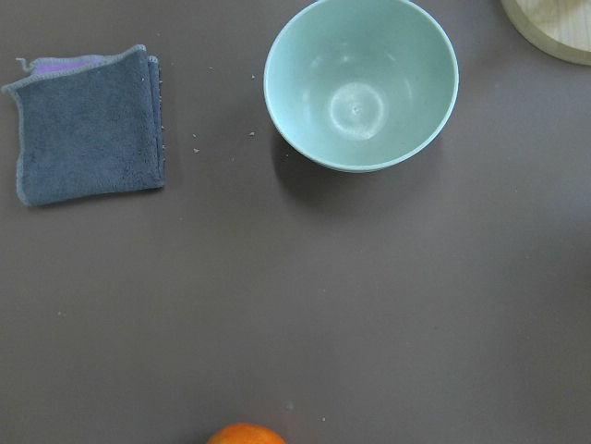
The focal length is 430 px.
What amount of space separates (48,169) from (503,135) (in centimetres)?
37.6

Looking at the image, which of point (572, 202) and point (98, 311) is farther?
point (98, 311)

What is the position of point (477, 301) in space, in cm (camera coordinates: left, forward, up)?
(-13.7, 32.2, -6.1)

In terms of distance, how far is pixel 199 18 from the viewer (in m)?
0.382

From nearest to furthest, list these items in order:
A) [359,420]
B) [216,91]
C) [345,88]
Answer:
[359,420], [345,88], [216,91]

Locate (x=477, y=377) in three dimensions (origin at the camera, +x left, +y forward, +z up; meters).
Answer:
(-0.133, 0.314, -0.116)

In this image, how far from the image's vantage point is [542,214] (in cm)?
32.8

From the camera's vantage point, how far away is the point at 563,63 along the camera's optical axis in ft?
1.129

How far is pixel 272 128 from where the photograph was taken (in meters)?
0.359

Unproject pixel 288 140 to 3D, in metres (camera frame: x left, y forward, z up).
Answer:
(0.006, 0.296, 0.056)

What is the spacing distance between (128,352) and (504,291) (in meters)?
0.297

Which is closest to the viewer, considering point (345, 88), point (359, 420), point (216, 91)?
point (359, 420)

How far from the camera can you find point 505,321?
0.318 meters

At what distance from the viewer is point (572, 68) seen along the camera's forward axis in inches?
13.49

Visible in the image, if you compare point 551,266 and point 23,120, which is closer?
point 551,266

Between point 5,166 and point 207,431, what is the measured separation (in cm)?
28.8

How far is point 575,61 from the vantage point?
0.341 metres

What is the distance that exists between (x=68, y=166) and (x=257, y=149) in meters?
0.160

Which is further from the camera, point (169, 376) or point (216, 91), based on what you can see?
point (216, 91)

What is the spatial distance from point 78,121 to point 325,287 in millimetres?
253

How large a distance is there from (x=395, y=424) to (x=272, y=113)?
9.54 inches

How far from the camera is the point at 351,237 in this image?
33.9 centimetres

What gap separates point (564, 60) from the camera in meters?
0.344
